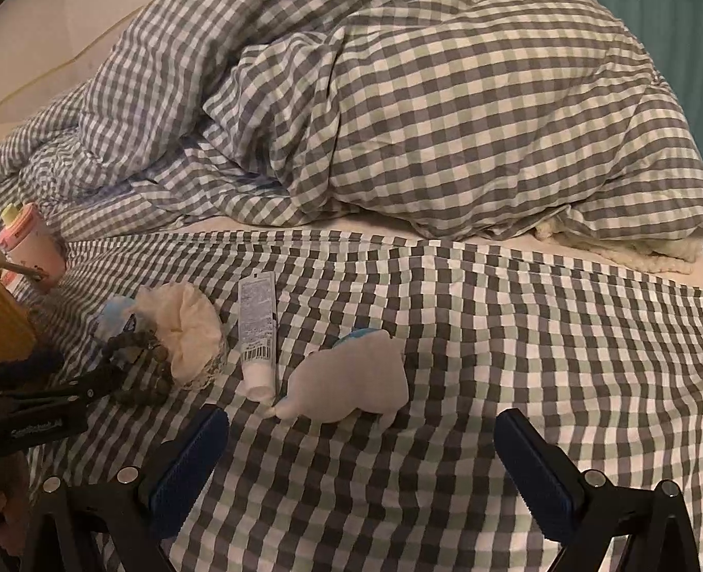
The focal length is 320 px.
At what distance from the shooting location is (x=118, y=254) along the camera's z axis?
0.333m

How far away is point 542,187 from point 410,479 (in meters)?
0.217

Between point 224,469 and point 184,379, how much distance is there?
0.069 meters

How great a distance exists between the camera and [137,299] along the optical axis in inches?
8.26

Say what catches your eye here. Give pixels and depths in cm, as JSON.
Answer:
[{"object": "checked bed", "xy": [518, 357], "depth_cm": 17.6}, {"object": "duvet", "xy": [441, 98], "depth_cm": 18.0}, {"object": "plush toy", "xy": [353, 377], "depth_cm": 15.6}]

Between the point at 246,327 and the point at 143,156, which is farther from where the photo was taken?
the point at 143,156

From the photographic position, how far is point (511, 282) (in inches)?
8.28

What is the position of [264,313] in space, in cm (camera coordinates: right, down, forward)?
(-6.4, 2.0, 22.7)

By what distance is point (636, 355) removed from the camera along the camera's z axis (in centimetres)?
15.3

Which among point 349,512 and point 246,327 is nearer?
point 349,512

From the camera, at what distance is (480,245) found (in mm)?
231

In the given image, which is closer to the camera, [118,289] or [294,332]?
[294,332]

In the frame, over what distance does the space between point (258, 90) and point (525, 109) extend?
0.196 meters

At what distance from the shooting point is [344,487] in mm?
141

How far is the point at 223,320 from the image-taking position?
9.29 inches

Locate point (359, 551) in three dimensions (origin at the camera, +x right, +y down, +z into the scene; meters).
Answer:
(0.003, 0.127, 0.115)

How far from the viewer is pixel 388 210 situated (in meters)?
0.241

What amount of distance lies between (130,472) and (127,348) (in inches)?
7.90
